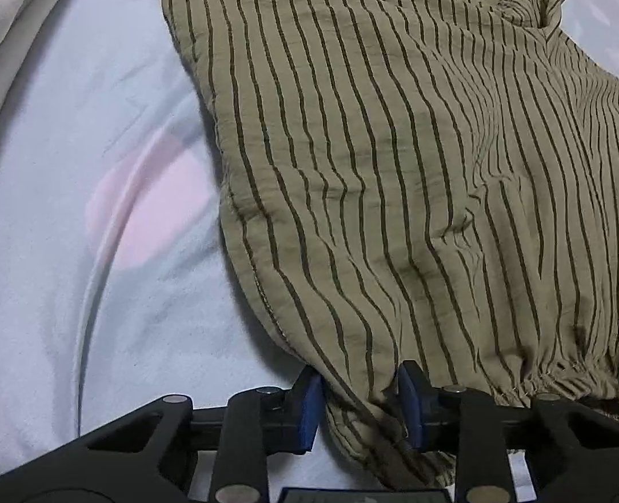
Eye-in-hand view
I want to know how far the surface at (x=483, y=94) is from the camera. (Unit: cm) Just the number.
24
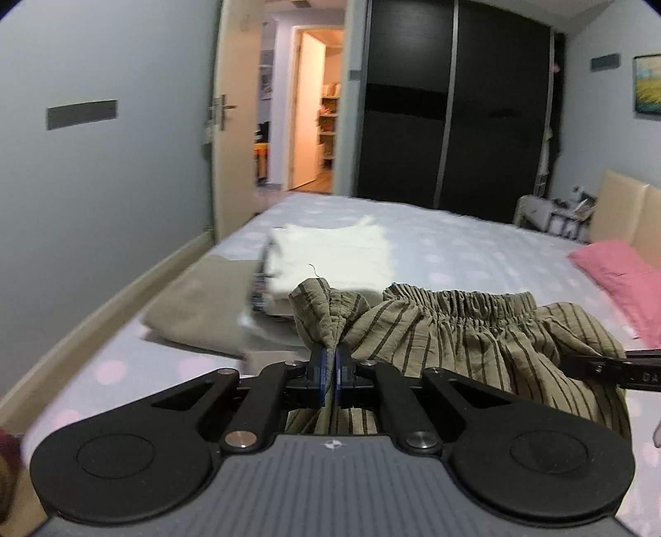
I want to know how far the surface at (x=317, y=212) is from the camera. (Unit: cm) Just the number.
135
